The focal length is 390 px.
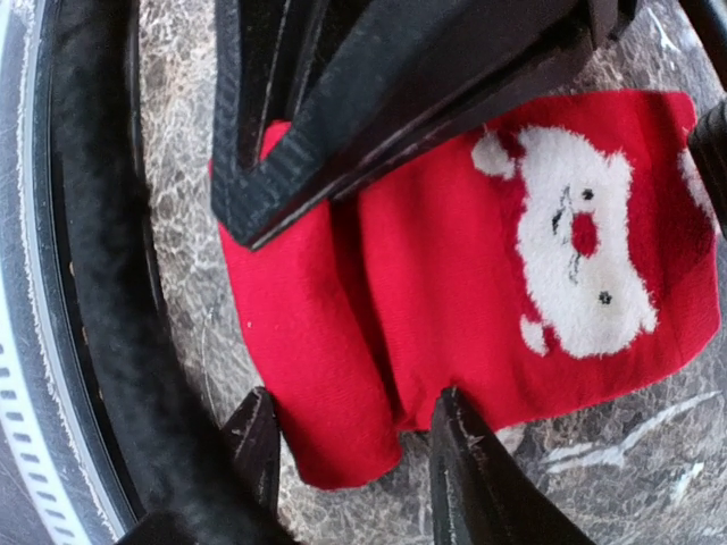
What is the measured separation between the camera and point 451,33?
3.6cm

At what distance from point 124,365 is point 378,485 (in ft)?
0.309

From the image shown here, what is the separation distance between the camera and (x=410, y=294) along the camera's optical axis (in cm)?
9.1

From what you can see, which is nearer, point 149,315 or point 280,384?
point 280,384

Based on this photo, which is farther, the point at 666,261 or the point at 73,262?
the point at 73,262

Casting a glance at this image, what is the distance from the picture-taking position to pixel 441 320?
9.1cm

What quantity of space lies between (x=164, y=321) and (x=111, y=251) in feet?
0.103

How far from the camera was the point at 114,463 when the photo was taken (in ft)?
0.404

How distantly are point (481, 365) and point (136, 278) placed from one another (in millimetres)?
107

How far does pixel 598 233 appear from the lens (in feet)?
0.287

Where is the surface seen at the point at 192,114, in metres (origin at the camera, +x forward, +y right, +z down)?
(0.107, -0.050, -0.050)

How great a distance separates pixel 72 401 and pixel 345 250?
126 millimetres

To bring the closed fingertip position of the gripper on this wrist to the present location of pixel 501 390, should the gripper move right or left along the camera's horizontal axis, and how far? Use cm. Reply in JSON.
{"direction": "right", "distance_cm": 3.7}

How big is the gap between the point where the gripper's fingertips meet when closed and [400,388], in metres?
0.015

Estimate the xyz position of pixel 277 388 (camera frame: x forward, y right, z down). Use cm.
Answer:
(8.6, -1.7, 2.7)

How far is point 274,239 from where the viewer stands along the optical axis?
79 millimetres

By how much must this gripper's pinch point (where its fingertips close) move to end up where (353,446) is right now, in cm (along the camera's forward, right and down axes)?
(0.4, -0.1, 1.1)

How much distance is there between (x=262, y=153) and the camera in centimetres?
7.4

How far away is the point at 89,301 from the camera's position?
118 mm

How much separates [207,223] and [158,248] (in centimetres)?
2.0

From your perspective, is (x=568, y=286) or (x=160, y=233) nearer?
(x=568, y=286)

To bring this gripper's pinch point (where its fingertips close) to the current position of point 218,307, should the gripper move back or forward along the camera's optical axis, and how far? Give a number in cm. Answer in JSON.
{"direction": "forward", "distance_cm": 3.0}

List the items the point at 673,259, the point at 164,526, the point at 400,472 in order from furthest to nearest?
the point at 400,472
the point at 673,259
the point at 164,526

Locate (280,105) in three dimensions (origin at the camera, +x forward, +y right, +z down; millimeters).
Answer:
(73, -15, -34)

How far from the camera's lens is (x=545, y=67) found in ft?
0.174

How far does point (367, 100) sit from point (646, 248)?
0.089 meters

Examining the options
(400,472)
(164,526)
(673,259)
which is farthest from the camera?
(400,472)
